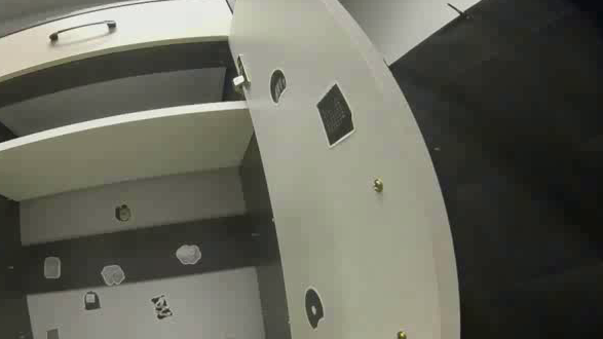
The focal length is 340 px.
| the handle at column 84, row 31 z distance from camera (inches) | 18.9 |
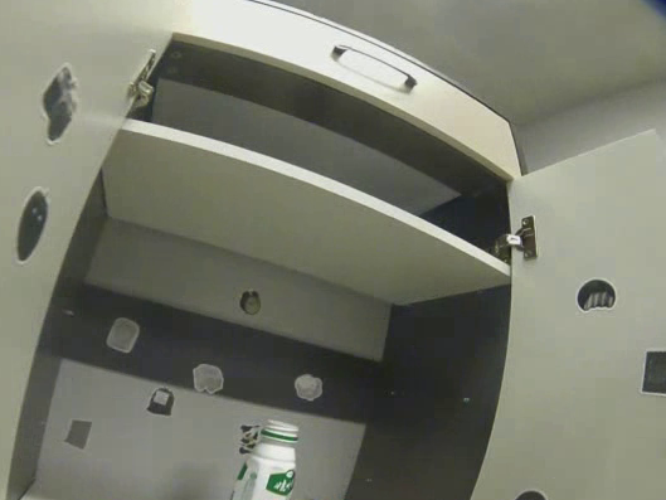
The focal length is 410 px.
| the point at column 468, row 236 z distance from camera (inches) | 23.1 |
